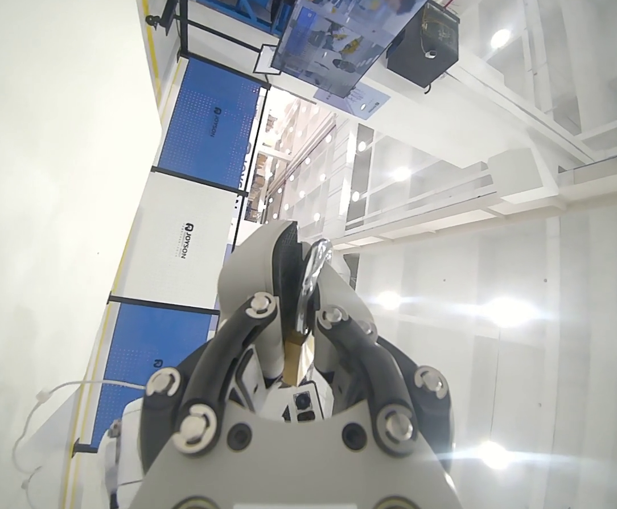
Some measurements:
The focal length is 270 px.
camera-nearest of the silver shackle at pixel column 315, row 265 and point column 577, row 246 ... silver shackle at pixel column 315, row 265
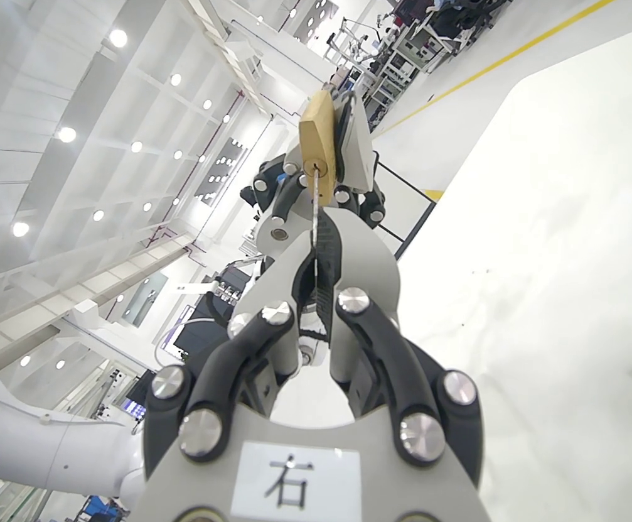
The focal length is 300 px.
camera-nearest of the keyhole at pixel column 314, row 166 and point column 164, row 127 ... keyhole at pixel column 314, row 166
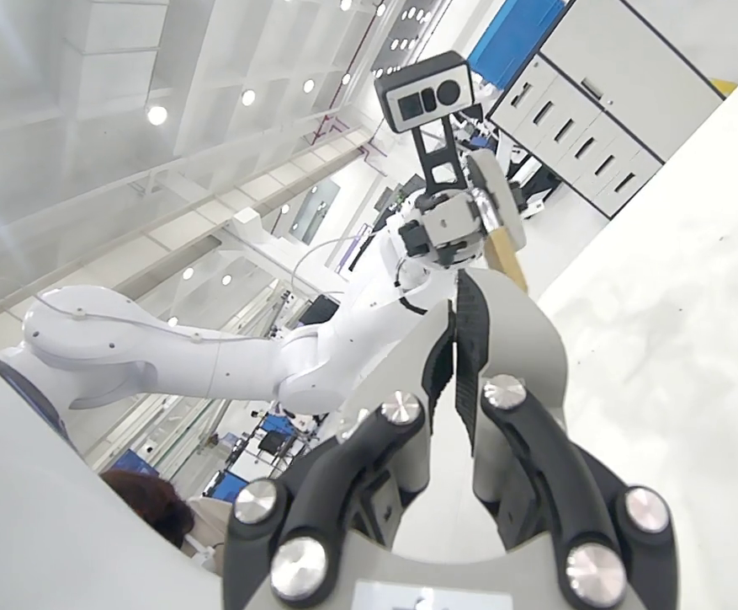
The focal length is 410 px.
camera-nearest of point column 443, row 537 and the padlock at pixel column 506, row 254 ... padlock at pixel column 506, row 254
